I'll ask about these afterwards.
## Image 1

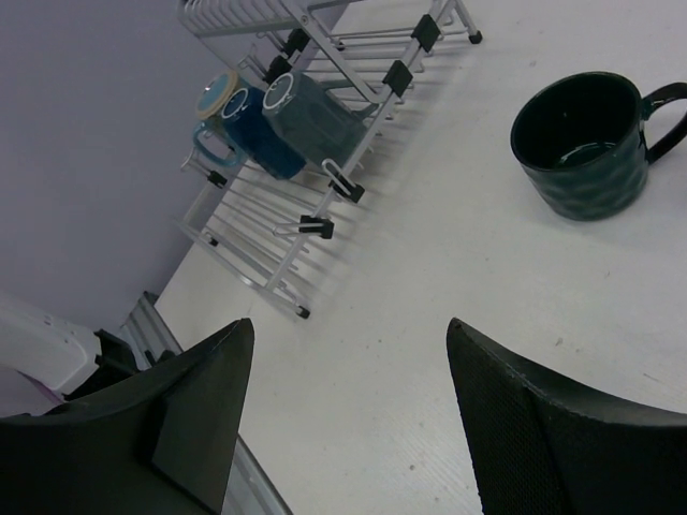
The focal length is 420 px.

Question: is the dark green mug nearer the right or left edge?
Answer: Right

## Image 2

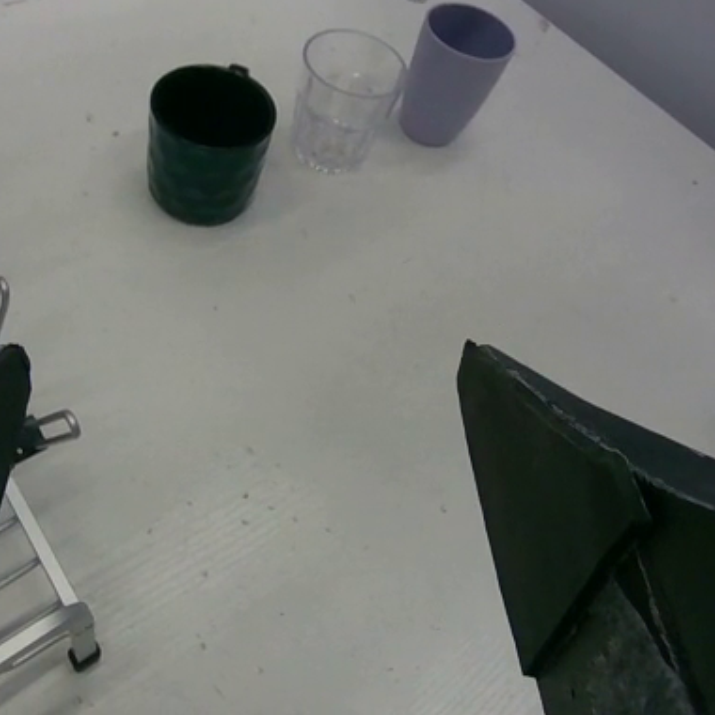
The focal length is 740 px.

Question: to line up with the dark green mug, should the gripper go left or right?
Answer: Left

